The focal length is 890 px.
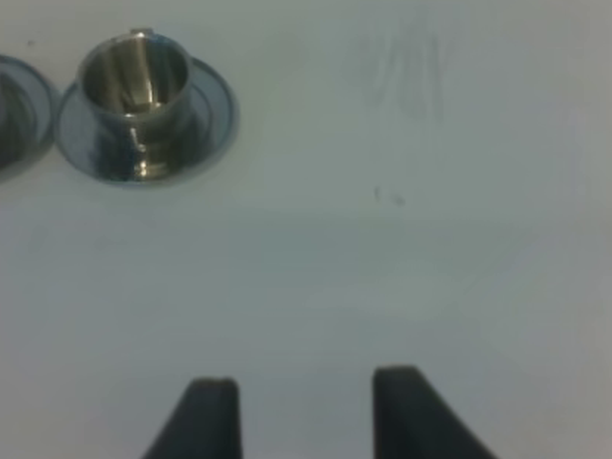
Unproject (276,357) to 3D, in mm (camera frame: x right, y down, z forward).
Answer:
(-12, 52, 365)

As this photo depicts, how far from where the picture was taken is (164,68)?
16.56 inches

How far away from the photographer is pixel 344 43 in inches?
18.74

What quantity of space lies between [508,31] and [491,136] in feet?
0.253

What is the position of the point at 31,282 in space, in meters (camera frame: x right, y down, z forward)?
(-0.121, 0.024, 0.390)

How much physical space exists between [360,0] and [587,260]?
0.198 m

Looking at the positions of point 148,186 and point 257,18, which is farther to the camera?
point 257,18

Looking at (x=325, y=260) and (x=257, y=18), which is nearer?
(x=325, y=260)

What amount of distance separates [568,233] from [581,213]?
0.014 metres

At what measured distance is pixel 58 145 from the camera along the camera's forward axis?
1.409ft

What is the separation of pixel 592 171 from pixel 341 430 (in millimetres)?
173

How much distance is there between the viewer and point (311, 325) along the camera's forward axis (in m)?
0.374

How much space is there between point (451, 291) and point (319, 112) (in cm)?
12.0

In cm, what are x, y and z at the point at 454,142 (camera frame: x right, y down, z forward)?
(7.2, -4.2, 43.2)

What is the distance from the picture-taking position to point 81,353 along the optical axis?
369 millimetres

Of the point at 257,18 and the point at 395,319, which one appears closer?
the point at 395,319

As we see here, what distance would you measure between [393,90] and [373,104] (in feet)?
0.045

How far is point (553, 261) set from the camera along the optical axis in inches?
15.35

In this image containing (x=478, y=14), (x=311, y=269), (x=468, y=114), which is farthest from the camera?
(x=478, y=14)

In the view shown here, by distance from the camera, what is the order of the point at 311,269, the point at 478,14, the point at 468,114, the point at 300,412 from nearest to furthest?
the point at 300,412 < the point at 311,269 < the point at 468,114 < the point at 478,14

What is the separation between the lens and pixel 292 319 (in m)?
0.375

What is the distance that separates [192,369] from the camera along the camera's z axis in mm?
363

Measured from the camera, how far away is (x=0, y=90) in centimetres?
41.9
